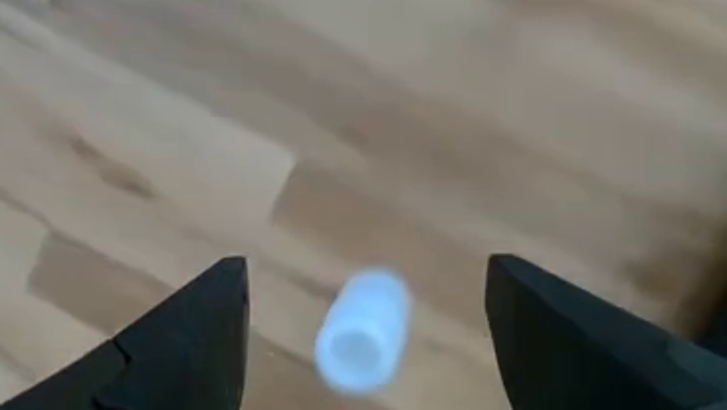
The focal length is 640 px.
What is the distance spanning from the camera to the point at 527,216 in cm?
28.9

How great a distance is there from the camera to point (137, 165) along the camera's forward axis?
30.7 cm

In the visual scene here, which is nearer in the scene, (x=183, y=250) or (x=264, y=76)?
(x=264, y=76)

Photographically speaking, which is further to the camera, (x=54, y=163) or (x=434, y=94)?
(x=54, y=163)

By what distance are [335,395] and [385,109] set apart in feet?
0.463

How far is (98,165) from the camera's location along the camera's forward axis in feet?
1.015

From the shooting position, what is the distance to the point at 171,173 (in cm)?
30.6

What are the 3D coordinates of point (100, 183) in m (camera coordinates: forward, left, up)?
(0.311, 0.132, 0.011)

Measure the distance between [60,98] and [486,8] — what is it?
207 millimetres

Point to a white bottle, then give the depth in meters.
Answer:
[363,333], 0.238 meters

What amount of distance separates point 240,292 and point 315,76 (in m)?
0.206

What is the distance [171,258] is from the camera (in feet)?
1.033

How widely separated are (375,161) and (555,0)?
0.102 m

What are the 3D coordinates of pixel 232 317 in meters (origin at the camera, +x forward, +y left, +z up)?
(0.088, 0.018, -0.015)

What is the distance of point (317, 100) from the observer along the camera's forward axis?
290 mm

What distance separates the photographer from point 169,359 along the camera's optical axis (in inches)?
2.70

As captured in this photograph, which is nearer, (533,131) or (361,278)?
(533,131)

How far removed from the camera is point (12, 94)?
12.10 inches
